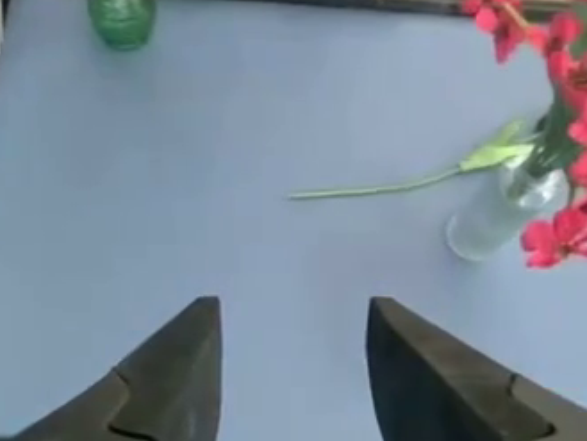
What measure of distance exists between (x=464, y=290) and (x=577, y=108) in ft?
1.014

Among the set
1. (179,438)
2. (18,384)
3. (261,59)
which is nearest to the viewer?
(179,438)

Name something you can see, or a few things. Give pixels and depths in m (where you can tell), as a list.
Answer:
- loose green stem [395, 188]: 0.607 m
- clear ribbed vase [493, 215]
- small green vase [118, 2]: 0.583 m

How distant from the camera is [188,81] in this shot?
63.6 centimetres

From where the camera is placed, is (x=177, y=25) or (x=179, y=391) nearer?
(x=179, y=391)

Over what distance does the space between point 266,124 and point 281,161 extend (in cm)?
4.8

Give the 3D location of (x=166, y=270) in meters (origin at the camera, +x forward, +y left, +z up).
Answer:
(0.541, 0.122, -0.048)

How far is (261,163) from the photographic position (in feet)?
1.975

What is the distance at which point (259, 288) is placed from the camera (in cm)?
54.4

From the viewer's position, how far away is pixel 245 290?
542 millimetres

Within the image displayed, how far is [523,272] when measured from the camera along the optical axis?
583 millimetres

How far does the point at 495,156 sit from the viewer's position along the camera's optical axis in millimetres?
622

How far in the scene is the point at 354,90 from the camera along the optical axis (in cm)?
65.5

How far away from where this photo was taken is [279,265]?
557 millimetres

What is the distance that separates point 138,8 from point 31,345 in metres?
0.360

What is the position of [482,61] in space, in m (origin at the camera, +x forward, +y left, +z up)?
(0.691, -0.218, 0.185)

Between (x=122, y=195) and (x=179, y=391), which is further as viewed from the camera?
(x=122, y=195)

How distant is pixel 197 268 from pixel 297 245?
10.0cm
